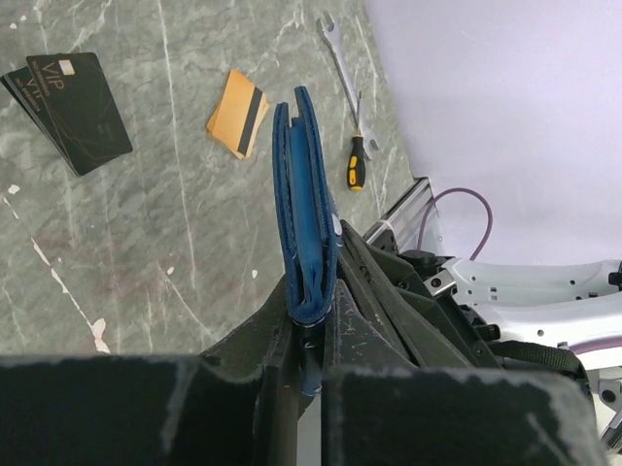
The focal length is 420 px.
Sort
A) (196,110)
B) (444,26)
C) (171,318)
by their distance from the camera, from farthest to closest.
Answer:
1. (444,26)
2. (196,110)
3. (171,318)

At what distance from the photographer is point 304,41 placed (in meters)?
0.572

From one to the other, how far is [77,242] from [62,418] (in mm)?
364

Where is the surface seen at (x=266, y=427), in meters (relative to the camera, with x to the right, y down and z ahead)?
(-0.005, 0.024, 0.053)

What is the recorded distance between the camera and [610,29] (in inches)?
21.56

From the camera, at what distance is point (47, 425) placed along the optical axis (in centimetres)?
3.2

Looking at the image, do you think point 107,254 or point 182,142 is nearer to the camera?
point 107,254

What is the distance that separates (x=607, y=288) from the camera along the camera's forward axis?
1.319 ft

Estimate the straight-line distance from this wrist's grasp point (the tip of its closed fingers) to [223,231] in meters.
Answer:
0.328

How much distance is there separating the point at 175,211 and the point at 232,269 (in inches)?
3.64

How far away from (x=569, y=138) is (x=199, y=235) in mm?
586

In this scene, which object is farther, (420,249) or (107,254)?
(420,249)

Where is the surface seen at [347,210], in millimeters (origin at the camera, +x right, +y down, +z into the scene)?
(56, -34, 636)

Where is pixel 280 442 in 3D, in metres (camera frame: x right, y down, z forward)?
(-0.004, 0.030, 0.061)

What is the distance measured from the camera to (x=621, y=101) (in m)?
0.578

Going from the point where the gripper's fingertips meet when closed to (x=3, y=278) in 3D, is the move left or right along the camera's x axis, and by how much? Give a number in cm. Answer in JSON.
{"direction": "left", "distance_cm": 22.5}

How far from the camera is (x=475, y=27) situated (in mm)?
648

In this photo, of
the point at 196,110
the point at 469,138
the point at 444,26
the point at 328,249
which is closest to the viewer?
the point at 328,249

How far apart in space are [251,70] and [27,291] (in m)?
0.326

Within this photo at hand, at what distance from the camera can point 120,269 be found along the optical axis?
37.8 cm

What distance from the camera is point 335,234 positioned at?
10.9 cm

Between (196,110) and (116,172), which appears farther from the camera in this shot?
(196,110)

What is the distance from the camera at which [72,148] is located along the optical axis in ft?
1.138

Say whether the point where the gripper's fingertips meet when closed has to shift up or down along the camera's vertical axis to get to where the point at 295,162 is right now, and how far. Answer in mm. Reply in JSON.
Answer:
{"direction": "up", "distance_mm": 38}

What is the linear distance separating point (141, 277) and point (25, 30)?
0.213 m

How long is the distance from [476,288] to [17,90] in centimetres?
46.7

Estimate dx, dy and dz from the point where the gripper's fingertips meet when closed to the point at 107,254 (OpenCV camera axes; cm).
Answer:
(-17.7, 0.1, 22.1)
